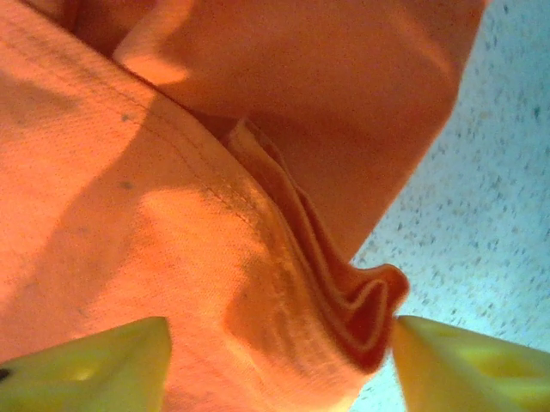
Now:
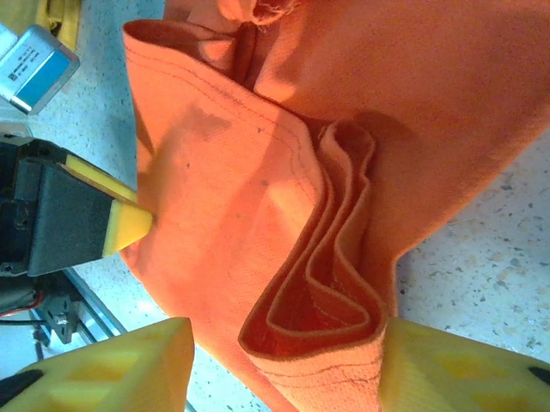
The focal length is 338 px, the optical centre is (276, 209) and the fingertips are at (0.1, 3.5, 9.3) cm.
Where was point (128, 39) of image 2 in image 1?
out of view
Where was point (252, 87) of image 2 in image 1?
[109, 54]
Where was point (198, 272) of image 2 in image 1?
[12, 317]
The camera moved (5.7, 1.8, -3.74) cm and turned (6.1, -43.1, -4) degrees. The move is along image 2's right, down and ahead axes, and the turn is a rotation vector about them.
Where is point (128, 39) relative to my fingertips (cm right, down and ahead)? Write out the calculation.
Match in image 1: out of view, so can't triangulate
Depth by eye ≈ 18.1 cm
Right of the camera = (x − centre x) × depth / focal length = (128 − 276) × 18.1 / 338 = -7.9 cm
Down from the camera = (y − centre y) × depth / focal length = (39 − 209) × 18.1 / 338 = -9.1 cm
From the fingertips = (right, down, depth) − fingertips = (-7.9, -9.1, 18.1) − (0.1, 3.5, 9.3) = (-8.0, -12.6, 8.8) cm
Between the fingers? no
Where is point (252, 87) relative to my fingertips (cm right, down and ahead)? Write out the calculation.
Match in image 1: (109, 54)
Lens distortion: small
With the camera's turn undone = (109, 54) rotated by (-6.1, 43.1, 4) degrees = (388, 102)
Parallax in x = 388 − 252 = 136 px
Pixels from centre = 388 − 276 = 112 px
Depth = (focal length × move right − pixels from centre × move ahead) / parallax = (338 × 5.7 − 112 × (-3.74)) / 136 = (1926.6 − (-418.88)) / 136 = 2345.48 / 136 = 17.2 cm
Right of the camera = (x − centre x) × depth / focal length = (252 − 276) × 17.2 / 338 = -1.2 cm
Down from the camera = (y − centre y) × depth / focal length = (87 − 209) × 17.2 / 338 = -6.2 cm
From the fingertips = (right, down, depth) − fingertips = (-1.2, -6.2, 17.2) − (0.1, 3.5, 9.3) = (-1.3, -9.7, 7.9) cm
Between the fingers? no
